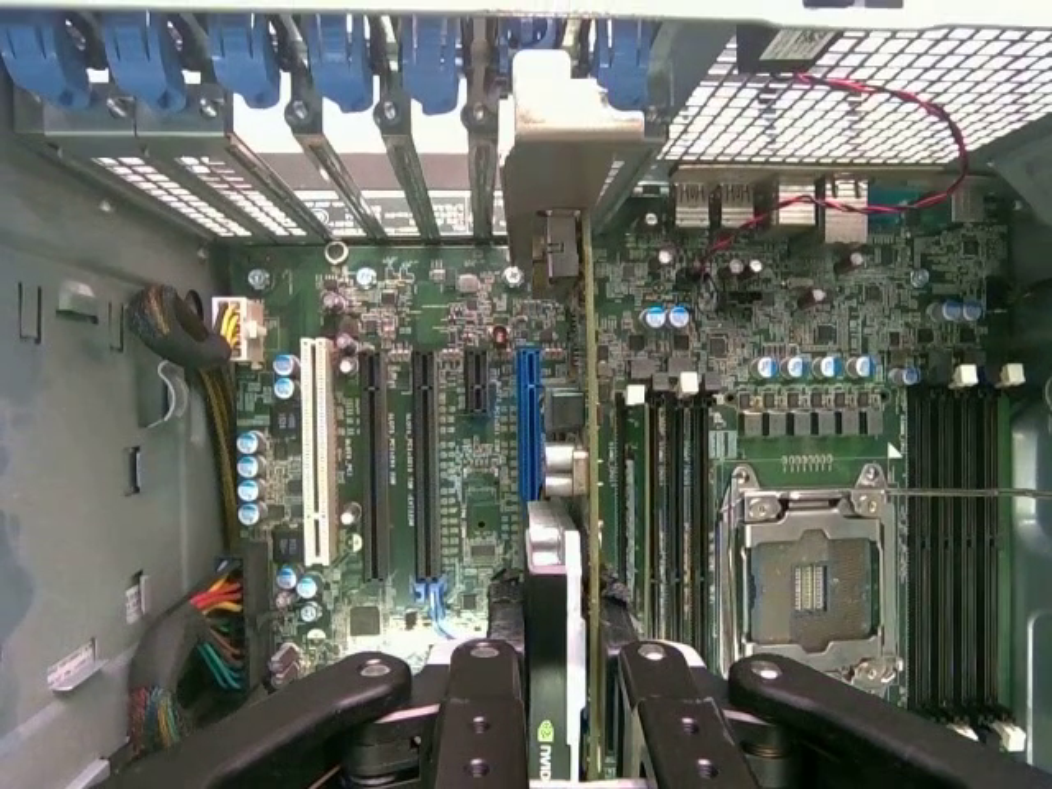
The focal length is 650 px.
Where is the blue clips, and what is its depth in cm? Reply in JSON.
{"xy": [249, 56], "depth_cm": 13.4}
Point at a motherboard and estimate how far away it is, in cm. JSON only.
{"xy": [459, 327], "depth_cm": 25.8}
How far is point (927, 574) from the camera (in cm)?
26.9
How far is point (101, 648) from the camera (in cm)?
17.6
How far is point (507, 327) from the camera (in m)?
0.259
